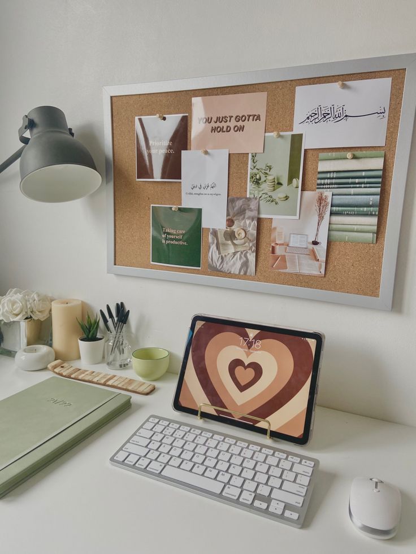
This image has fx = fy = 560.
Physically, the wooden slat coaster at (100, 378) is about 209 mm in length.
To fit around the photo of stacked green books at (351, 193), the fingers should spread 104 mm.
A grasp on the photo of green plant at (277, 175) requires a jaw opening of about 94 mm.
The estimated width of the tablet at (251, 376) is 234 mm.
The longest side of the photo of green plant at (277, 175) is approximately 148 mm.
